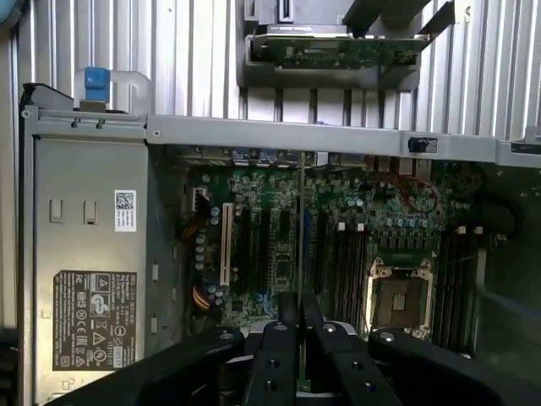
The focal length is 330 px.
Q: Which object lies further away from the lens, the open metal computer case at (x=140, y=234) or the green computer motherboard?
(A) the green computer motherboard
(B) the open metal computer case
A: A
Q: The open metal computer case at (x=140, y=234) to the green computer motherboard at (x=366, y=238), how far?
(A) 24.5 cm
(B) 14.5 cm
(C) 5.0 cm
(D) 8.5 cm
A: A
